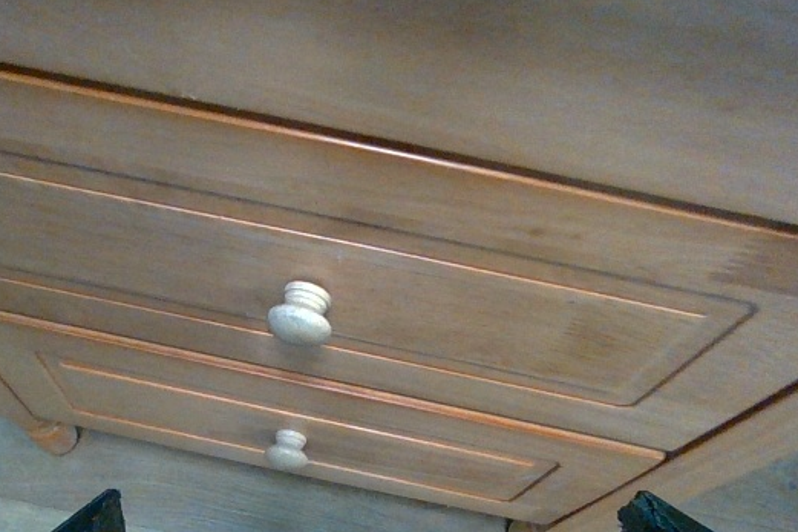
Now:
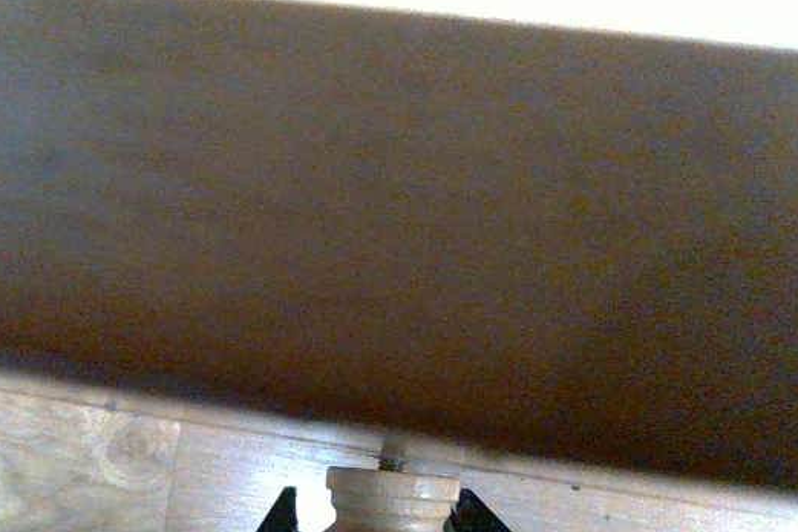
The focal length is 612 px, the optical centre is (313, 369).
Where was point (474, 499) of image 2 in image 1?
on the gripper
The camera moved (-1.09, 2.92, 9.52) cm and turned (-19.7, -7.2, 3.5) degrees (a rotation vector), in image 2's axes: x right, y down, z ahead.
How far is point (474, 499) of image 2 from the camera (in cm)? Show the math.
In image 1: it moves with the camera, so can't triangulate
Depth by eye ~ 9.4 cm
